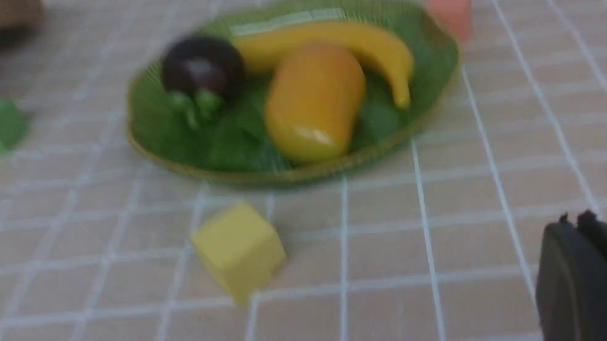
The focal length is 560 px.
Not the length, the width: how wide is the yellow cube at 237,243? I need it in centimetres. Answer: about 3.9 cm
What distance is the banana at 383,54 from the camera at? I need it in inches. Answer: about 16.8 in
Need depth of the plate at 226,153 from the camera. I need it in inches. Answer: about 16.2 in
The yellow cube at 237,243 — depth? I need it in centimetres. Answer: about 29.7 cm
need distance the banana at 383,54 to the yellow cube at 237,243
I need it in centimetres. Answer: about 19.3 cm
